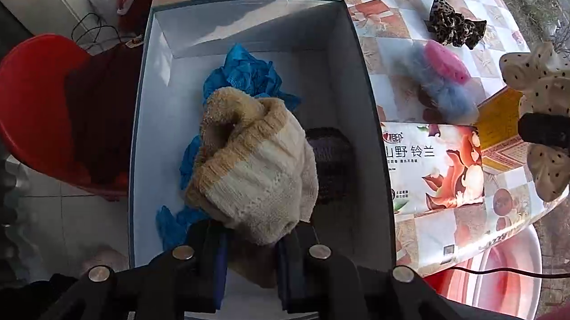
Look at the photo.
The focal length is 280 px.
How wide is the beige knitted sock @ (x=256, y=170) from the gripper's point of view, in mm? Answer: 50
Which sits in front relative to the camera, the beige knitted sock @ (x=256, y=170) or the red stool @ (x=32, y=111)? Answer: beige knitted sock
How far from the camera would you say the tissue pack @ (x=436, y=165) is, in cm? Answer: 23.2
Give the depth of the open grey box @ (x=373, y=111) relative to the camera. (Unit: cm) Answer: 21.8
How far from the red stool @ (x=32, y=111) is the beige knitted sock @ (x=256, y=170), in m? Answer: 0.574
